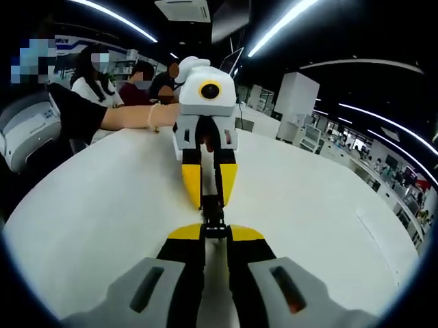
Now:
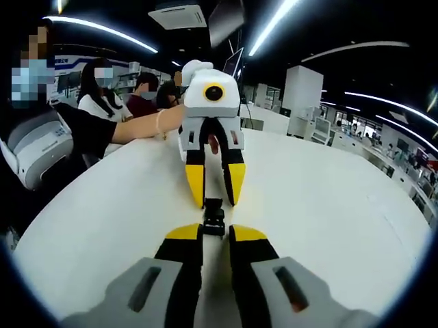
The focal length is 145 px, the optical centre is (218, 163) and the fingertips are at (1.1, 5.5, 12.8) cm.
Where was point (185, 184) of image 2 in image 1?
[179, 183]
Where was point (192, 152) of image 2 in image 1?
[188, 151]
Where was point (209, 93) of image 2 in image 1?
[205, 91]
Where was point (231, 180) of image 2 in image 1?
[222, 181]
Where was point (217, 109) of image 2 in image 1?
[212, 108]
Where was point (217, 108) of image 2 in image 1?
[212, 107]
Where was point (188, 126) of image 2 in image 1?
[183, 124]
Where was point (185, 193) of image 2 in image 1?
[180, 192]
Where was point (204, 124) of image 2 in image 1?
[199, 122]
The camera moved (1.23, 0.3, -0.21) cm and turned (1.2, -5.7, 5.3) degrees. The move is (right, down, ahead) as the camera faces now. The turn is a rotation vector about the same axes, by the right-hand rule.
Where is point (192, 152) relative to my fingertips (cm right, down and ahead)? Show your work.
Match in image 1: (188, 151)
Lens distortion: small
Without the rotation = (188, 151) rotated by (-1.2, 5.7, -5.3) degrees = (202, 156)
Parallax in x = 202 - 192 = 10 px
Pixels from centre = 202 - 218 = -16 px
Depth = (focal length × move right - pixels from centre × move ahead) / parallax = (145 × 1.23 - (-16) × (-0.21)) / 10 = (178.35 - 3.36) / 10 = 174.99 / 10 = 17.5 cm
Right of the camera = (x - centre x) × depth / focal length = (192 - 218) × 17.5 / 145 = -3.1 cm
Down from the camera = (y - centre y) × depth / focal length = (152 - 163) × 17.5 / 145 = -1.3 cm
From the fingertips = (right, down, depth) - fingertips = (-3.1, -1.3, 17.5) - (1.1, 5.5, 12.8) = (-4.2, -6.8, 4.7) cm
Would the fingertips close on that exact spot? no
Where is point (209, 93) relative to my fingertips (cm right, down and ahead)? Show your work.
Match in image 1: (205, 91)
Lens distortion: small
Without the rotation = (205, 91) rotated by (-1.2, 5.7, -5.3) degrees = (213, 96)
Parallax in x = 213 - 209 = 4 px, too small to triangulate
Depth ≈ 14.5 cm
Right of the camera ≈ -1.0 cm
Down from the camera ≈ -7.6 cm
From the fingertips = (right, down, depth) - fingertips = (-1.0, -7.6, 14.5) - (1.1, 5.5, 12.8) = (-2.1, -13.1, 1.7) cm
Would the fingertips close on that exact spot? no
